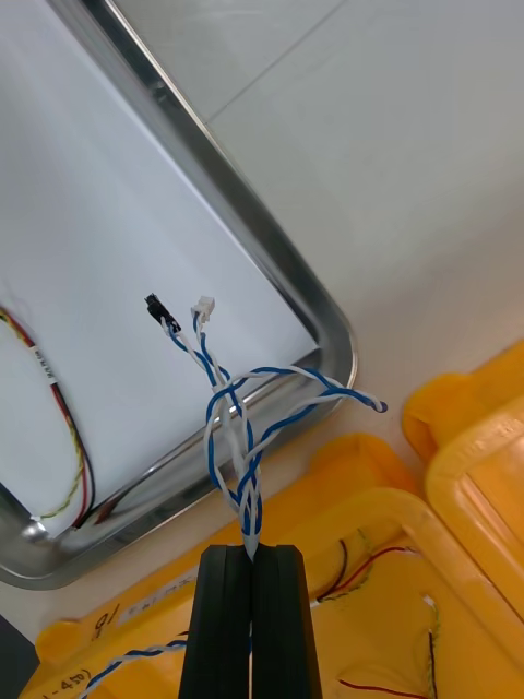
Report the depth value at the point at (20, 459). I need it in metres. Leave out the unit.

0.262

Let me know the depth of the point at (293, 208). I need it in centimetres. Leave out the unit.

21.5

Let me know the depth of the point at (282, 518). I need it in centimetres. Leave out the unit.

21.6

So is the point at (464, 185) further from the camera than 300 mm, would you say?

No.

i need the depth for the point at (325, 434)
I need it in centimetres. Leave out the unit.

25.0

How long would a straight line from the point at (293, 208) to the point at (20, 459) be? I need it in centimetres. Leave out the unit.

21.8

